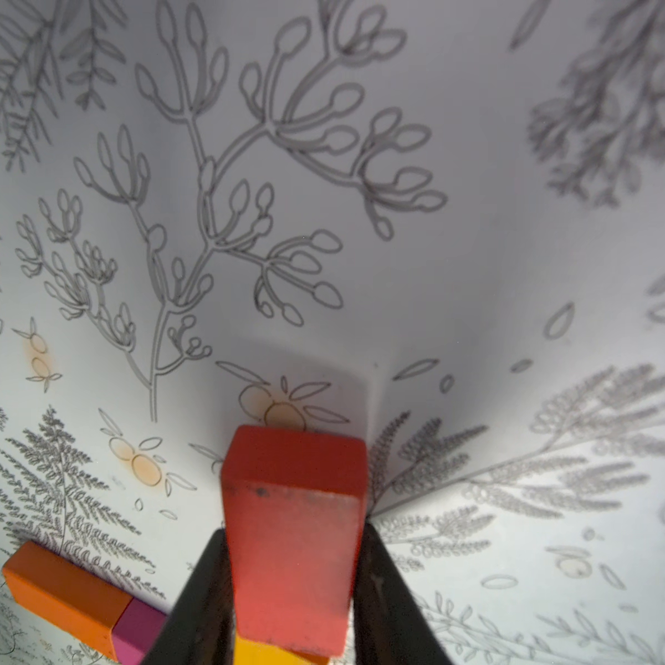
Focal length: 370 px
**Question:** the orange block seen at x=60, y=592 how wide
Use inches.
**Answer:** 1.1

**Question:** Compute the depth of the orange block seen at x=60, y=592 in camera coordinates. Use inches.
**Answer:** 6.2

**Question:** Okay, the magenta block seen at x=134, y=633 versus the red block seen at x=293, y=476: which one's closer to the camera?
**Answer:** red block

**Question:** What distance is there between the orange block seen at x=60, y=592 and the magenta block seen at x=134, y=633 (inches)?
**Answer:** 1.5

